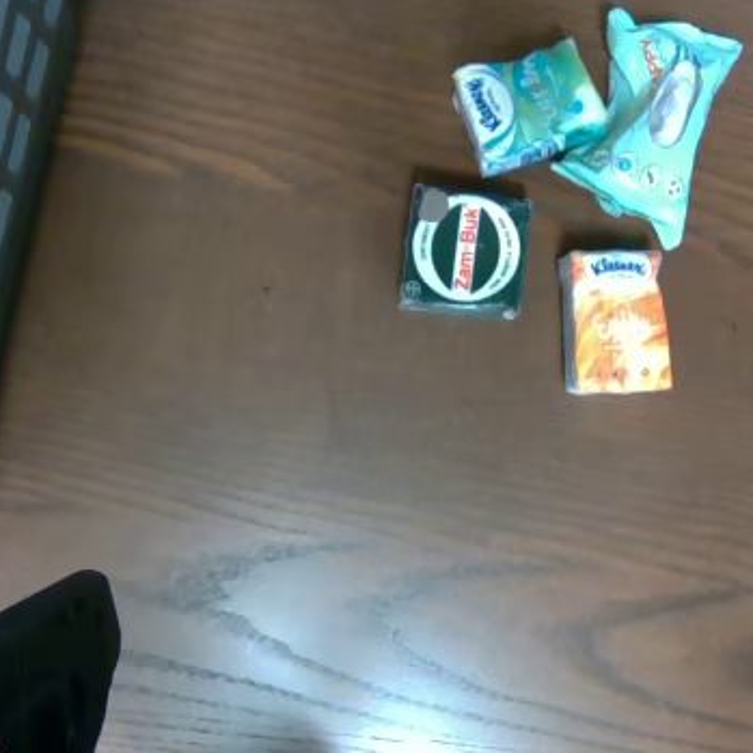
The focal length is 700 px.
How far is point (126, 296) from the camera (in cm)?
36.7
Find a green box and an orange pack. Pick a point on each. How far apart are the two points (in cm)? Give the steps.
Green box: pixel (471, 225), depth ~ 36.2 cm
Orange pack: pixel (613, 307), depth ~ 35.6 cm
Offset in the image plane ~ 8.4 cm
Depth offset = 36.2 - 35.6 = 0.6 cm
Total distance = sqrt(offset in the image plane**2 + depth offset**2) = sqrt(8.4**2 + 0.6**2) = 8.4 cm
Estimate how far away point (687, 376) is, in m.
0.392
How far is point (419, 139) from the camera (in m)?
0.387
